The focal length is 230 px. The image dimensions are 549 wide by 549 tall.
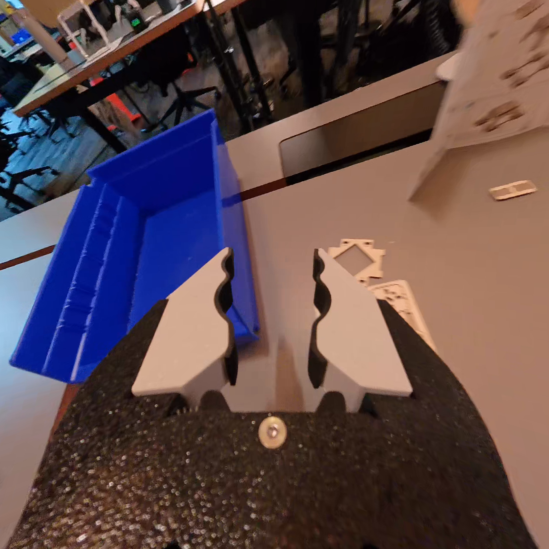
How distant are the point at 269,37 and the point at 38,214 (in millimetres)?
3171

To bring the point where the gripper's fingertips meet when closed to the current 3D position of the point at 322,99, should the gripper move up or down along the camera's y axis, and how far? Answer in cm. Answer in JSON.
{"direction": "up", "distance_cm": 44.6}

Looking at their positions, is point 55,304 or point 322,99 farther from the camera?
point 322,99

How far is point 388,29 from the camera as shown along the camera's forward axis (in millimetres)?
1661

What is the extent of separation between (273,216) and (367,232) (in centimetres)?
12.7

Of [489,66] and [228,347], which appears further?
[489,66]

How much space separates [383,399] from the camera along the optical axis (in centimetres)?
6.0

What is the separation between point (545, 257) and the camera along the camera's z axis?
0.198 m

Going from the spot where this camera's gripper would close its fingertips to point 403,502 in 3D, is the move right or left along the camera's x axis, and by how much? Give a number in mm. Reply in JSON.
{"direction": "right", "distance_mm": 23}

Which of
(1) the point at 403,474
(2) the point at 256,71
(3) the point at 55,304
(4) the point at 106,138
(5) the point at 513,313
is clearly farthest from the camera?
(4) the point at 106,138

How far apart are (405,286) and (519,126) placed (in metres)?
0.223

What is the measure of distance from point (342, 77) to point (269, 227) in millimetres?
2039

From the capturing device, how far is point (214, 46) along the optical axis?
48.10 inches

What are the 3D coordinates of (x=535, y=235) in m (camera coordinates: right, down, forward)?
(0.236, -0.035, 0.208)

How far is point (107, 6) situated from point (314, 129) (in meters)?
1.831

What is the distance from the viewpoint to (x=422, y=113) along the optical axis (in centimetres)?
32.0

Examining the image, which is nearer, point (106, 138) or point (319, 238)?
point (319, 238)

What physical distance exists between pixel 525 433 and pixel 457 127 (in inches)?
11.08

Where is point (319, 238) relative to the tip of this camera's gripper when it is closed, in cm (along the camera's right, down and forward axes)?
(5.5, -3.0, 12.9)

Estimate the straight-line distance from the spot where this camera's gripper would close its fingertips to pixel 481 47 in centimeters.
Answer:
24.3

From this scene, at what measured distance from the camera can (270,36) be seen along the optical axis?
2.517 m

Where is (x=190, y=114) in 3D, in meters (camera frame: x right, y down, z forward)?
(-0.816, -1.541, 2.223)

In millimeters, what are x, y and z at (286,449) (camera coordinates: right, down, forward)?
(2, 36, 48)

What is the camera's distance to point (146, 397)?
0.198 ft

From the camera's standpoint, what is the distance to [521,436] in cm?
15.6

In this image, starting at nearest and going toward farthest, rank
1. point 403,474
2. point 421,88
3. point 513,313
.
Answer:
point 403,474 < point 513,313 < point 421,88

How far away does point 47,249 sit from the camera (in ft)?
1.458
